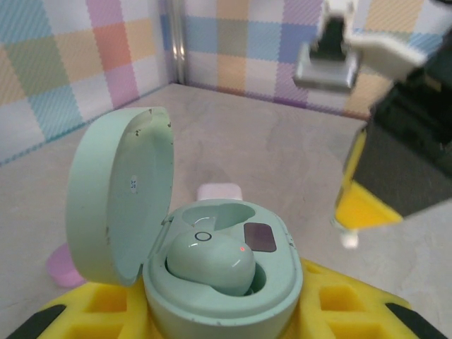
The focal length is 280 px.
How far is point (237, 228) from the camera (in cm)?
8.2
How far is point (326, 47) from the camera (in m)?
0.170
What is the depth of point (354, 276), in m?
0.286
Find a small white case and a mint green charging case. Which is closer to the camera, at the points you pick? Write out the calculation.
Small white case: at (219, 193), depth ≈ 37.3 cm
Mint green charging case: at (205, 308), depth ≈ 5.3 cm
Comparison: 5.3 < 37.3
Answer: mint green charging case
